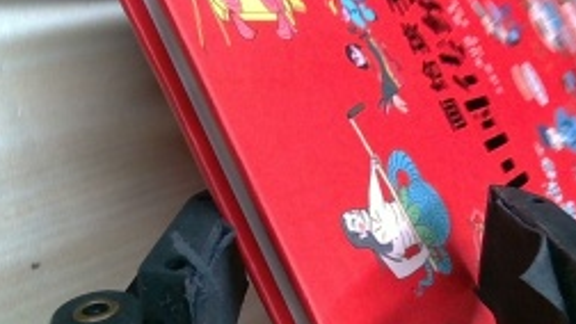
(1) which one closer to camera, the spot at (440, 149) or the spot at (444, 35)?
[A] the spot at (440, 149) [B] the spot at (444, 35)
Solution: [A] the spot at (440, 149)
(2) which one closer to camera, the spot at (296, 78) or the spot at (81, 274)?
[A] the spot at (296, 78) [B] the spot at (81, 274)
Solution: [A] the spot at (296, 78)
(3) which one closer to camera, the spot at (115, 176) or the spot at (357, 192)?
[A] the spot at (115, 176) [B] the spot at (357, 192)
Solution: [B] the spot at (357, 192)
